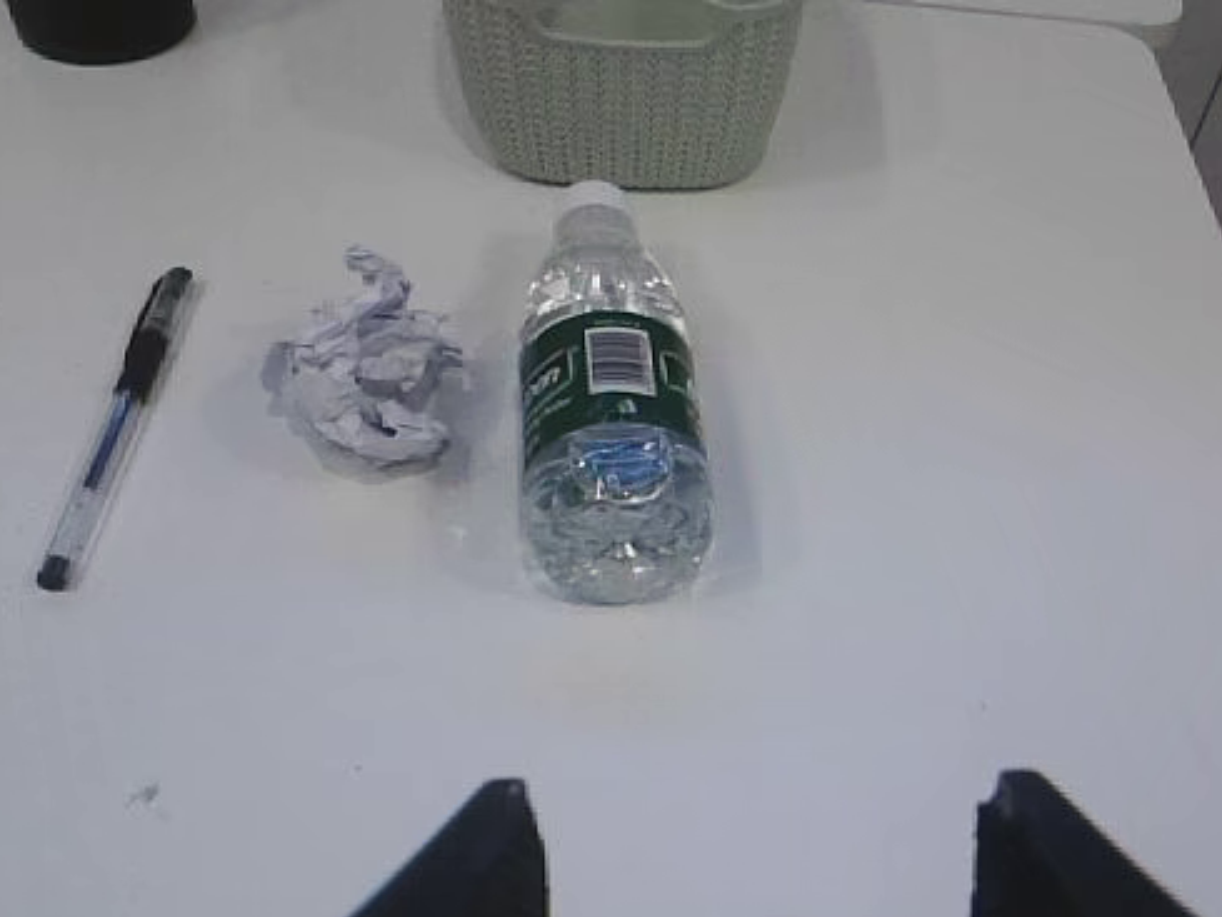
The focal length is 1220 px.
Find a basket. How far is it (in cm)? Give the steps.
Position in the image: (625, 88)
Endpoints: (463, 96), (783, 96)
Size in pixels = 783 - 463 = 320 px
Physical size ≈ 13.6 cm
Distance from the camera = focal length × physical size / size in pixels = 1220 × 13.6 / 320 = 51.9 cm
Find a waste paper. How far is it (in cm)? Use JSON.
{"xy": [363, 388], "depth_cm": 40.8}
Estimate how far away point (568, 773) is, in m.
0.37
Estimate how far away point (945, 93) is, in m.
0.63
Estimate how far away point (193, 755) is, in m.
0.36
